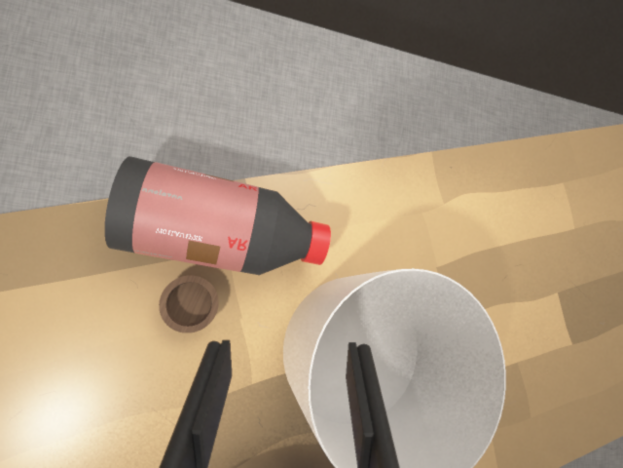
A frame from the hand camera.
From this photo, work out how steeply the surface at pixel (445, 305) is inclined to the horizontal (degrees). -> 87
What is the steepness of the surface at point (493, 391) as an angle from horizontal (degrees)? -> 88
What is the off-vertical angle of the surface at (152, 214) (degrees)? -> 75
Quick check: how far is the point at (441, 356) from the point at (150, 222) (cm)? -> 23
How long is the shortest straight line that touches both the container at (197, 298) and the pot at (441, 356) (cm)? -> 5
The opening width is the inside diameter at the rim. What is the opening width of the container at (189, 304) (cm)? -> 3
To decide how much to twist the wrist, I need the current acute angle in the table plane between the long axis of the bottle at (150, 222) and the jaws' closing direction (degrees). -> 9
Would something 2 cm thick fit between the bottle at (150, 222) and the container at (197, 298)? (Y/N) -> N
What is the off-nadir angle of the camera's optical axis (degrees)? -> 17
